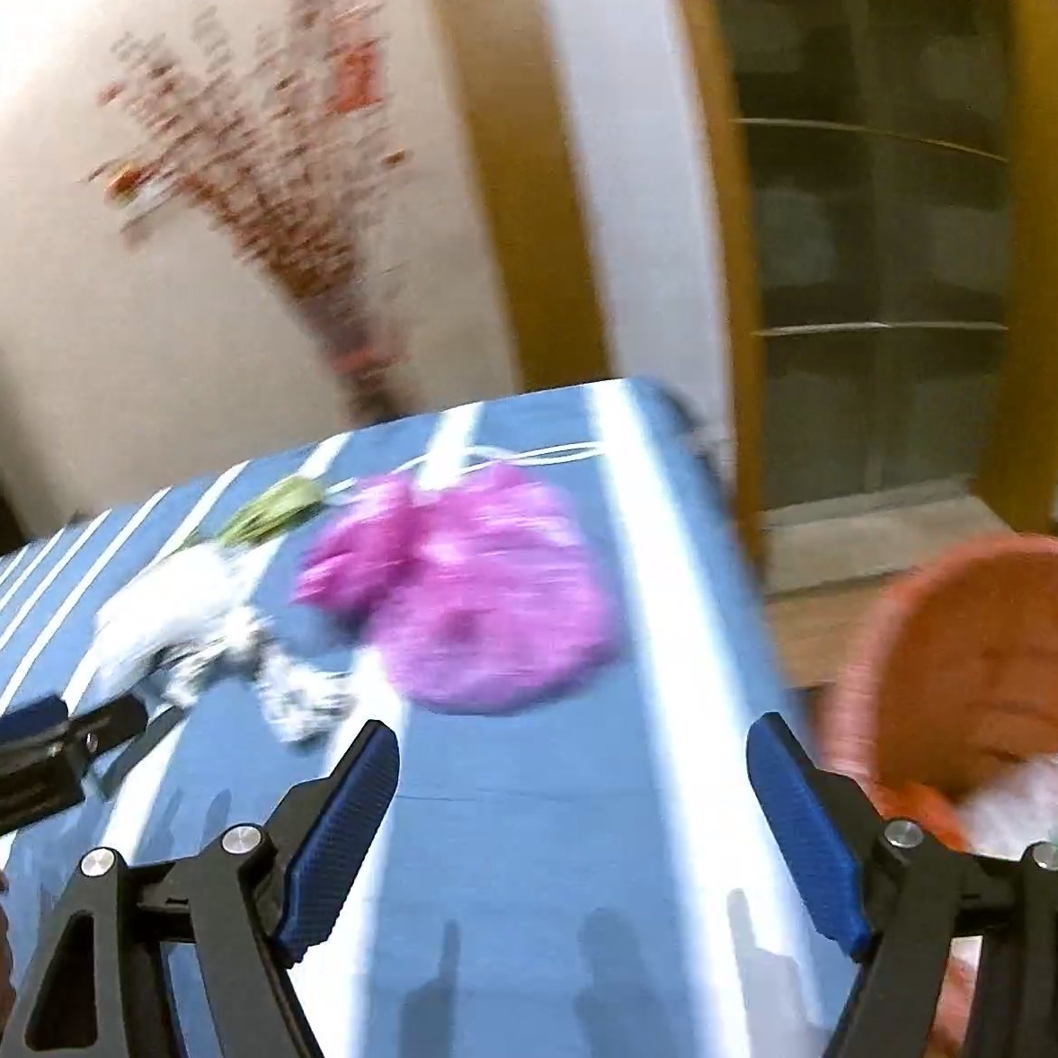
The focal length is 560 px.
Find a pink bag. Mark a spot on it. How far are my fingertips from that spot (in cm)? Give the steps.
Where the fingertips would meet: pixel (581, 733), depth: about 12.9 cm
Pink bag: pixel (479, 599), depth: about 22.5 cm
Ahead = object depth - fingertip depth = 22.5 - 12.9 = 9.6 cm
Right of the fingertips: about -4.1 cm
Down from the fingertips: about -2.9 cm
Straight-line distance = sqrt(ahead^2 + right^2 + down^2) = sqrt(9.6^2 + (-4.1)^2 + (-2.9)^2) = 10.8 cm
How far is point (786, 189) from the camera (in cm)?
92.2
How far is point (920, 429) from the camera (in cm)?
130.1
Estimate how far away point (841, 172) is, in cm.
88.3
